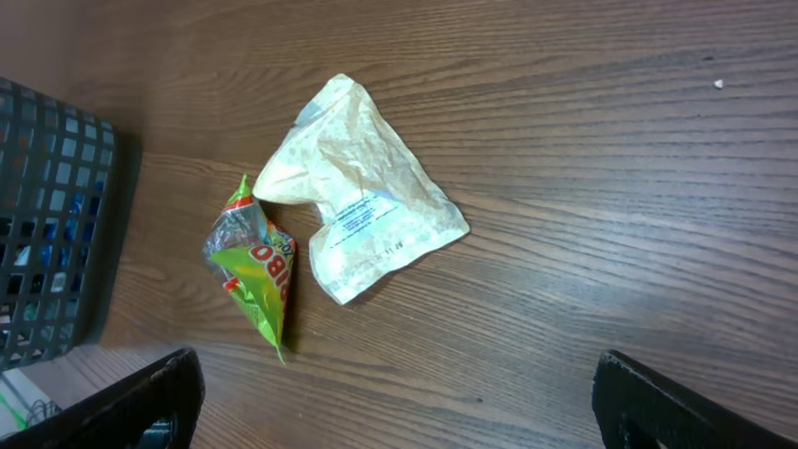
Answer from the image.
The snack bag at pixel 247,250 lies roughly 32.4 centimetres from the fingertips.
